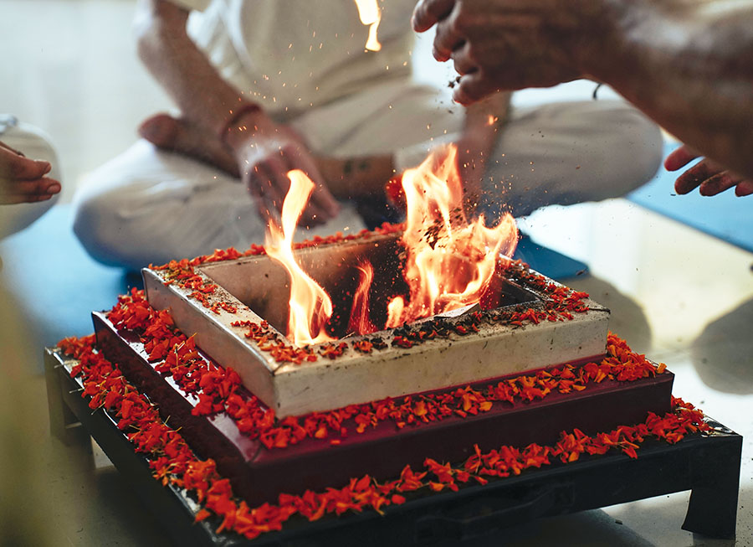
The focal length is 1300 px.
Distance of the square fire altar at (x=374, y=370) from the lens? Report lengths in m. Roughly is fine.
approx. 0.99 metres

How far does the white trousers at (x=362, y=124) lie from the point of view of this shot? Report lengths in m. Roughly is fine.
approx. 1.65 metres

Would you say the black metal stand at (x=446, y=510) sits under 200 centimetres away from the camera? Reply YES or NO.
YES

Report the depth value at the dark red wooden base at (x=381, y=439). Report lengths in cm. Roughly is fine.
approx. 98 centimetres

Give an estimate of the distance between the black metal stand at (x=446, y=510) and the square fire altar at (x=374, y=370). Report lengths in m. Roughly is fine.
approx. 0.12 metres

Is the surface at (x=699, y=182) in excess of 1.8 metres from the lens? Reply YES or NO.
NO

